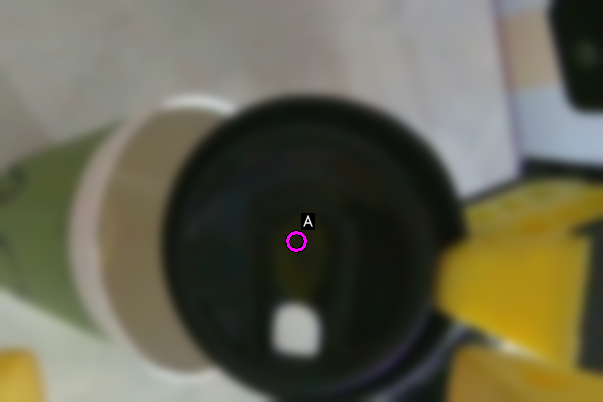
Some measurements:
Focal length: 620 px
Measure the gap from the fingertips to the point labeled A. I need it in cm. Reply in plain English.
Distance is 7.9 cm.
